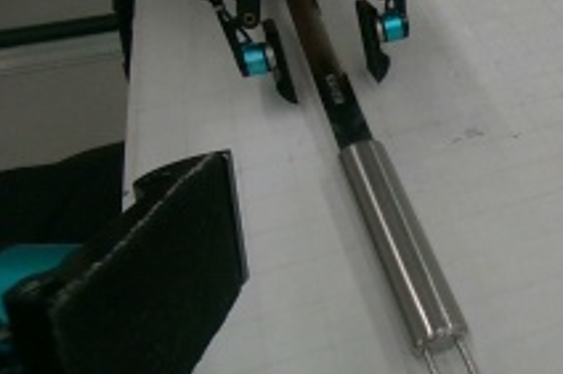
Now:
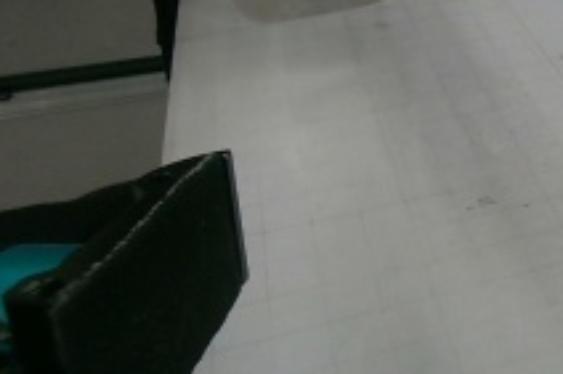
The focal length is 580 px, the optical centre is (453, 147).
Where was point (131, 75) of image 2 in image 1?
[96, 33]
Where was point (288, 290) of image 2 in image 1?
[269, 227]
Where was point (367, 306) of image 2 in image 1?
[353, 240]
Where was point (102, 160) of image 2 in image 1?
[71, 121]
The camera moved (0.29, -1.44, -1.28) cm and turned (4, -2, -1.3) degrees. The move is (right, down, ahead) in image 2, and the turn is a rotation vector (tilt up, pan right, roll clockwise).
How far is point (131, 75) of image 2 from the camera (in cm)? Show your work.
In image 1: (96, 33)
Lens distortion: small
Corrected for the turn = (96, 33) rotated by (-4, 2, 1.3) degrees = (129, 69)
Parallax in y = 69 − 75 = -6 px, too small to triangulate
Depth by eye ≈ 143.9 cm
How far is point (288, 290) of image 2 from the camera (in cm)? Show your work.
In image 1: (269, 227)
Lens distortion: small
Corrected for the turn = (269, 227) rotated by (-4, 2, 1.3) degrees = (287, 264)
Parallax in y = 264 − 290 = -26 px
Pixels from centre = 264 − 147 = 117 px
Depth = (focal length × move down − pixels from centre × move ahead) / parallax = (580 × (-1.44) − 117 × (-1.28)) / (-26) = (-835.2 − (-149.76)) / (-26) = -685.44 / (-26) = 26.4 cm
